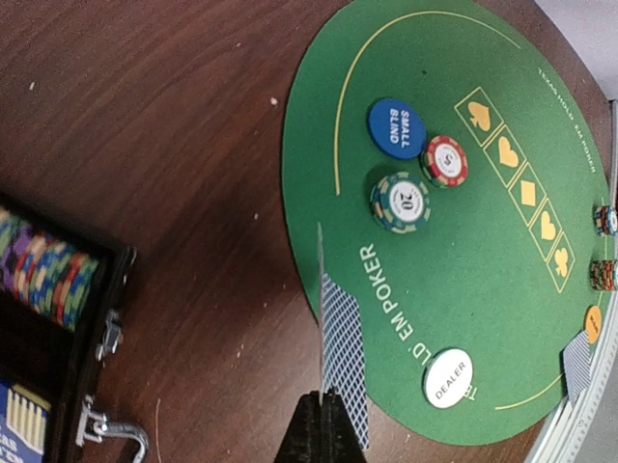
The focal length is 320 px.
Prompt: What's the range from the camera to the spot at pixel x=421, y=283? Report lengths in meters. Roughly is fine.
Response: 0.22

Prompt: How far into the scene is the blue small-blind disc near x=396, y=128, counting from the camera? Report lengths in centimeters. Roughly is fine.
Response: 22

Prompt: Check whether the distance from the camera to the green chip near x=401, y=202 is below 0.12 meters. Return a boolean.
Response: false

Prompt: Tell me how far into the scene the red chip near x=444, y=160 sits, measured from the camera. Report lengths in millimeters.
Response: 226

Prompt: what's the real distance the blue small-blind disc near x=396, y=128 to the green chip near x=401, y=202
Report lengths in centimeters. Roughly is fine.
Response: 6

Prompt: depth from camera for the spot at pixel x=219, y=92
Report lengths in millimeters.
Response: 191

